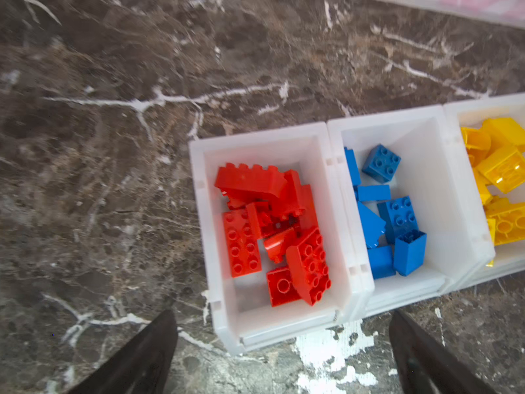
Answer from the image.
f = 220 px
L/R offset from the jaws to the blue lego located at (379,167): 11.5 centimeters to the right
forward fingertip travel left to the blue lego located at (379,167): 18.3 centimeters
